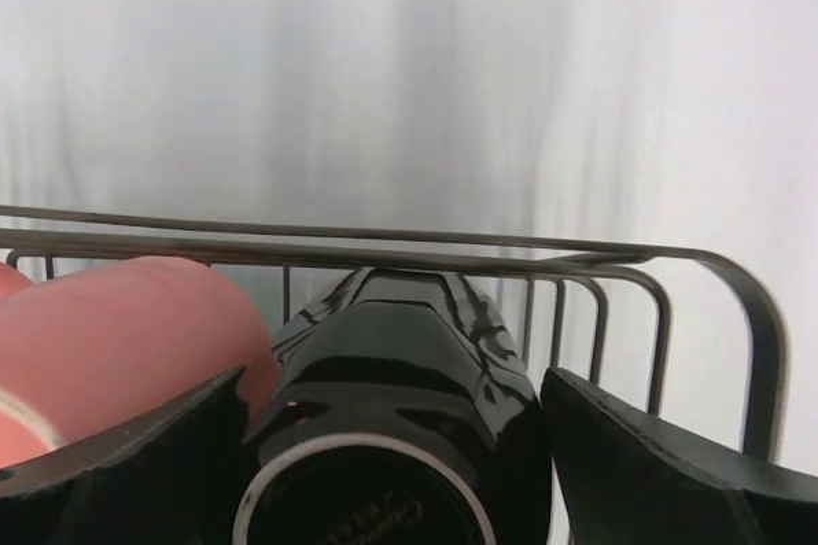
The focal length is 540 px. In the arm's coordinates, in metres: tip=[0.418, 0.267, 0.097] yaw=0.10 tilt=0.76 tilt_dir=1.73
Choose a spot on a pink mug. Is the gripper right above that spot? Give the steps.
Pink mug: pixel (65, 358)
Where the gripper would land: (394, 378)
Offset right in the image ≈ -0.063 m
Offset up in the image ≈ 0.014 m
Image right, in the arm's axes = (cos(yaw), sin(yaw)) = (cos(0.10), sin(0.10)) = (0.995, 0.100)
Image up, in the arm's axes = (-sin(yaw), cos(yaw)) = (-0.100, 0.995)
Move = offset right × image right + offset up × image up = -0.063 × (0.995, 0.100) + 0.014 × (-0.100, 0.995) = (-0.064, 0.008) m
New position = tip + move = (0.418, 0.267) + (-0.064, 0.008) = (0.354, 0.275) m
Distance to move = √((-0.064)² + 0.008²) = 0.064 m
Lined up (within 0.02 m)? 0.064 ≥ 0.02, so no
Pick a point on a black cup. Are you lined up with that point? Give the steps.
Black cup: pixel (390, 519)
Where the gripper would land: (394, 378)
Offset right in the image ≈ 0.003 m
Offset up in the image ≈ -0.011 m
Image right, in the arm's axes = (cos(yaw), sin(yaw)) = (cos(0.10), sin(0.10)) = (0.995, 0.100)
Image up, in the arm's axes = (-sin(yaw), cos(yaw)) = (-0.100, 0.995)
Move = offset right × image right + offset up × image up = 0.003 × (0.995, 0.100) + (-0.011) × (-0.100, 0.995) = (0.004, -0.011) m
New position = tip + move = (0.418, 0.267) + (0.004, -0.011) = (0.422, 0.256) m
Distance to move = √(0.004² + (-0.011)²) = 0.012 m
Lined up (within 0.02 m)? 0.012 < 0.02, so yes
